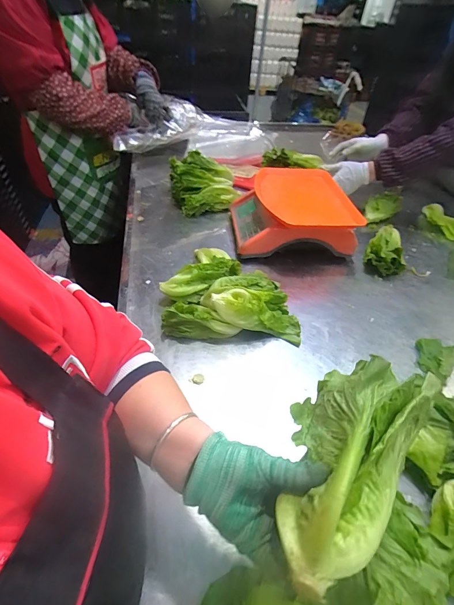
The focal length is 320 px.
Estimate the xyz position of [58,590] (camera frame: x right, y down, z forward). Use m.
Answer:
(-0.093, 0.160, 0.178)

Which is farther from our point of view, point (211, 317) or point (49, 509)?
point (211, 317)

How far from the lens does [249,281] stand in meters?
0.646

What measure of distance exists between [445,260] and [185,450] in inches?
34.52

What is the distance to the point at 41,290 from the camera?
0.230 metres

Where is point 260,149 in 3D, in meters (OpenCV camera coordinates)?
(0.139, -0.631, 1.328)

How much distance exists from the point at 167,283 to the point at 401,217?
0.796 metres

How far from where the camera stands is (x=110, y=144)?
1143mm

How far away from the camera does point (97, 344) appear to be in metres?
0.304

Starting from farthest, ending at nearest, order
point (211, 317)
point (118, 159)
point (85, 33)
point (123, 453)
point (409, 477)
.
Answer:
point (118, 159), point (85, 33), point (211, 317), point (409, 477), point (123, 453)

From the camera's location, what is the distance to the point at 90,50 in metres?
0.984

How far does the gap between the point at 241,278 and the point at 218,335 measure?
5.46 inches

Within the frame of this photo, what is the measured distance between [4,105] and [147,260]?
1563 millimetres

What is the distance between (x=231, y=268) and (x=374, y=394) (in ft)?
1.475

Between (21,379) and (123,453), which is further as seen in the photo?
(123,453)

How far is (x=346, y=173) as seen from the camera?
931mm

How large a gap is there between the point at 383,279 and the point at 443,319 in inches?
6.31

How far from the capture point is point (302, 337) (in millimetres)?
645

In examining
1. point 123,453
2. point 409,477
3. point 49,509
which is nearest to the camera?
point 49,509

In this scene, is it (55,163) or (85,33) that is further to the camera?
(55,163)

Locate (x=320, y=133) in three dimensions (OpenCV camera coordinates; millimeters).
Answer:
(443, -798, 1524)

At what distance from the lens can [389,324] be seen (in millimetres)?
690

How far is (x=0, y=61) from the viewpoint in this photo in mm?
878
